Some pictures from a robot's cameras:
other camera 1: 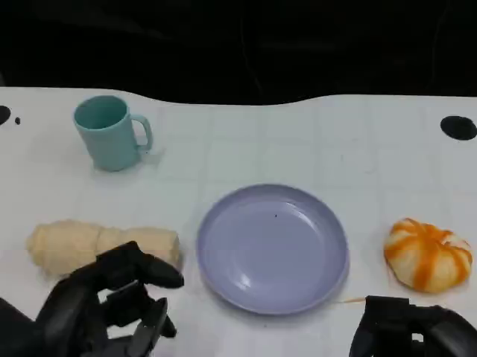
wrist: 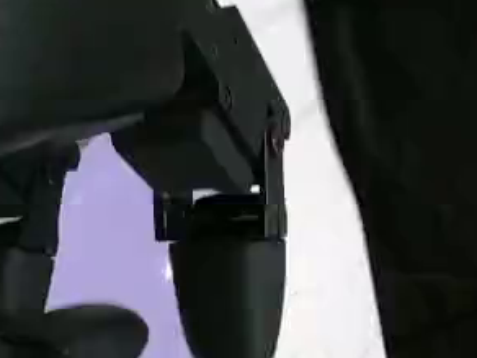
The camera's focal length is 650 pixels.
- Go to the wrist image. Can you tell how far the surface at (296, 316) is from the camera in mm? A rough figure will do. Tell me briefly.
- Seen from the camera, the surface at (296, 316) lies at a depth of 535mm.
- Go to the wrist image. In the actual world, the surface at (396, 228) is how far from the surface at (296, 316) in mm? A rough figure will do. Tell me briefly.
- A string stretched from the surface at (396, 228) to the surface at (296, 316) would measure 492mm.
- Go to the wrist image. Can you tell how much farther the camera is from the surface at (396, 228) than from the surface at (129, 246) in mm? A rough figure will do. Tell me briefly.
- Relative to the surface at (129, 246), the surface at (396, 228) is further back by 620mm.
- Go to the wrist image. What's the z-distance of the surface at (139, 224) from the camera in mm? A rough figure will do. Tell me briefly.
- Relative to the camera, the surface at (139, 224) sits at a depth of 378mm.
